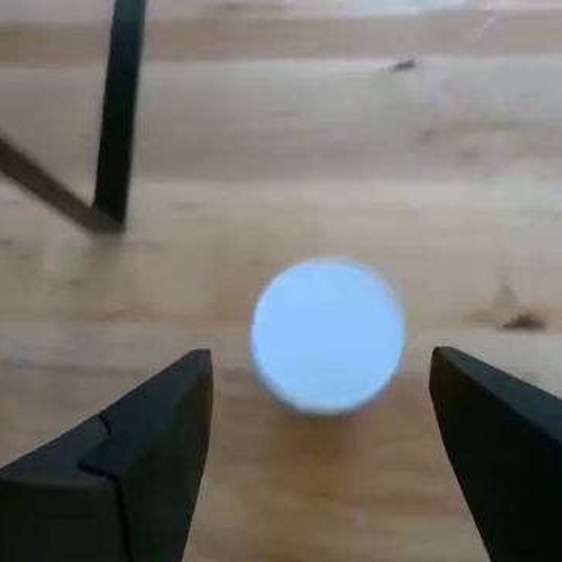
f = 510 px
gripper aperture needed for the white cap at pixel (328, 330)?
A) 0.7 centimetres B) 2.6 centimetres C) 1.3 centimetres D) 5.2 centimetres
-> B
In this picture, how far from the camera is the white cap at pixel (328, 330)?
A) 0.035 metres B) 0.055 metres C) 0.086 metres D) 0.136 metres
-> C
